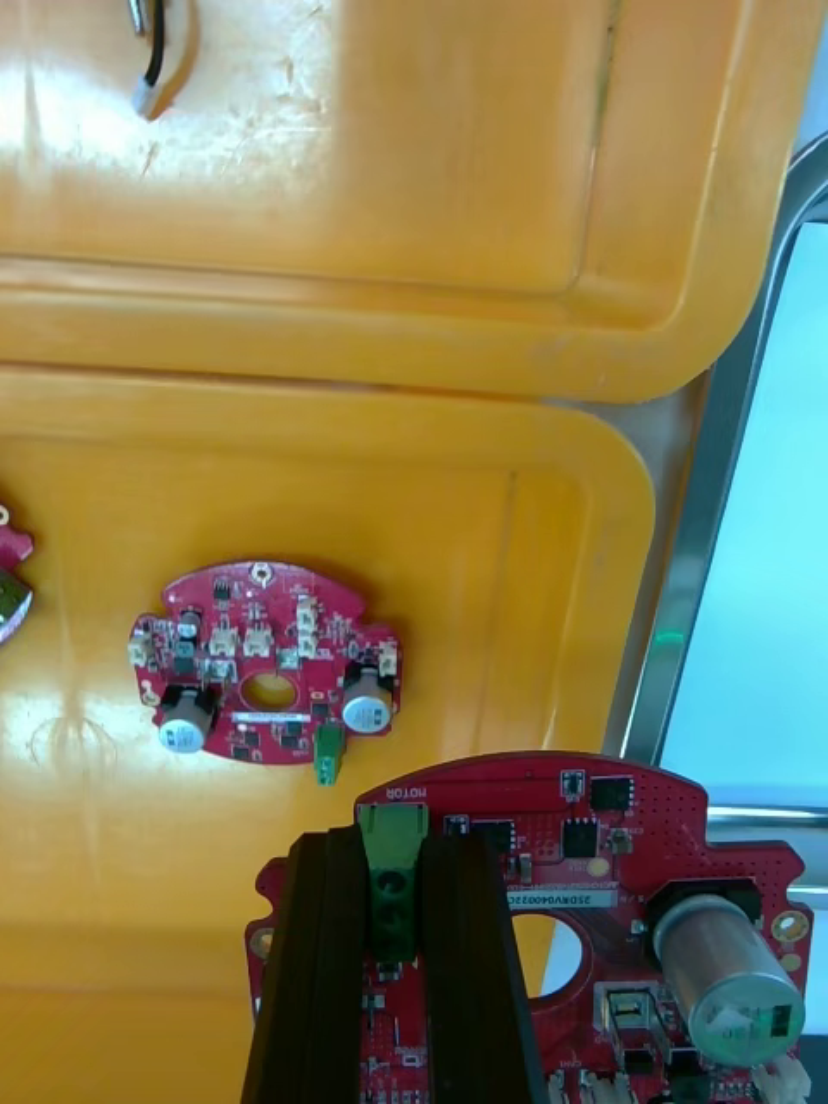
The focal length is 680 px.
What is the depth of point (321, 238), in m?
0.192
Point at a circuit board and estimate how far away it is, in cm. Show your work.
Pixel: (206, 668)
Opposite edges: (130, 635), (400, 693)
Size in pixels = sqrt((400 - 130)^2 + (693 - 635)^2) = 276 px
Real size: about 9.2 cm
Distance = focal length * real size / size in pixels = 680 * 9.2 / 276 = 22.7 cm
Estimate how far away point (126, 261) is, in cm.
19.3
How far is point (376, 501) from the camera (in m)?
0.220
